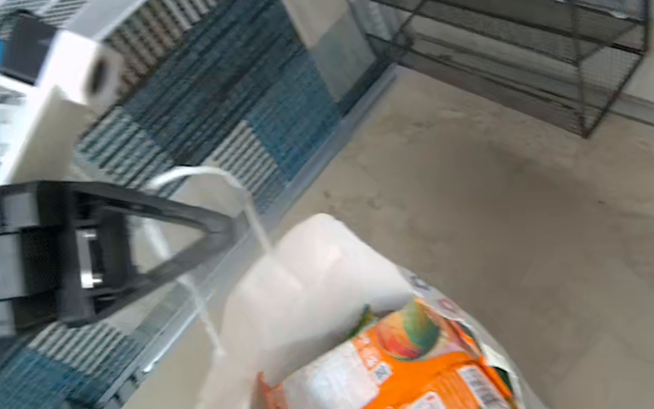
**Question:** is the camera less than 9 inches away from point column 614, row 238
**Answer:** no

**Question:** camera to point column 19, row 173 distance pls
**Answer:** 10.3 inches

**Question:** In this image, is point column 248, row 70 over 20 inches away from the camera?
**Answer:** yes

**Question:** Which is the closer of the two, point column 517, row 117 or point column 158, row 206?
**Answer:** point column 158, row 206

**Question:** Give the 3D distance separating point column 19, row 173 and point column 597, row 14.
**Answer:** 21.5 inches

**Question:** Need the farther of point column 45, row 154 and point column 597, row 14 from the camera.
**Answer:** point column 597, row 14

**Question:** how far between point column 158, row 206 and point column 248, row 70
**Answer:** 19.4 inches

